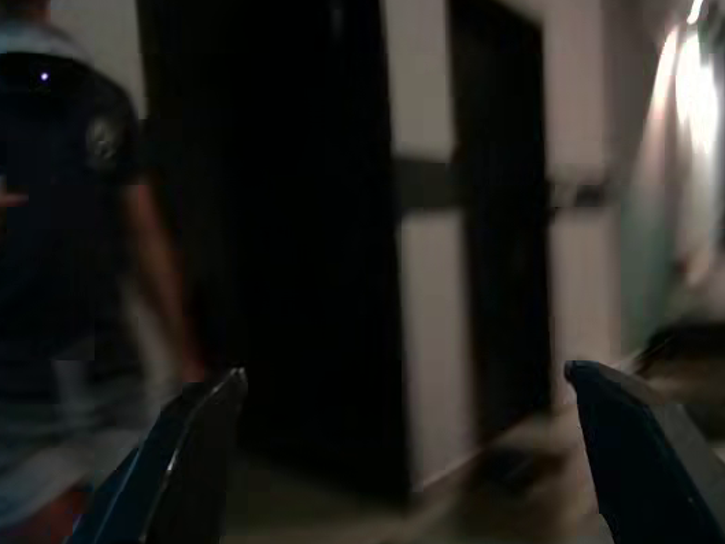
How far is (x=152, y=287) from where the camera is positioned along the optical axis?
3.005 feet

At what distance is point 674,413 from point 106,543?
8.2cm

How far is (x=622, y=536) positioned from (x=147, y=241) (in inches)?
36.45

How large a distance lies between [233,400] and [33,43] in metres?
0.858

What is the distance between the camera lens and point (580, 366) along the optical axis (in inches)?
4.12

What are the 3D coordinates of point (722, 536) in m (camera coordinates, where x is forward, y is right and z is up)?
(0.064, 0.042, -0.031)

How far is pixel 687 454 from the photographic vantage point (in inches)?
3.01

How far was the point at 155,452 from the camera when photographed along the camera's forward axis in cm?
7.9

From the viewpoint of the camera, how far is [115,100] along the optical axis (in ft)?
2.903

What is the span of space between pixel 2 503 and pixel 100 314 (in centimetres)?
28.4

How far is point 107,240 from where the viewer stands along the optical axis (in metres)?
0.856

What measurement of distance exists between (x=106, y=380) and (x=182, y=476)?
0.859 metres

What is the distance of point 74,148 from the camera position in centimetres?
80.5

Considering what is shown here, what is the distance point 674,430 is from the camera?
0.264 feet

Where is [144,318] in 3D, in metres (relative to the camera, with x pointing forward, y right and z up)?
(0.902, -0.358, -0.077)

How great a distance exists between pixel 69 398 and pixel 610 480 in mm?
863

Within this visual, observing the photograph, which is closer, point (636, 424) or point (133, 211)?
point (636, 424)

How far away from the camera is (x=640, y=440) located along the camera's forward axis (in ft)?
0.267

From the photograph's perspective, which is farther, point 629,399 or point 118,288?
point 118,288

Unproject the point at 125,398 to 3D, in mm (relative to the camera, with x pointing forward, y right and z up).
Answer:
(856, -372, -198)
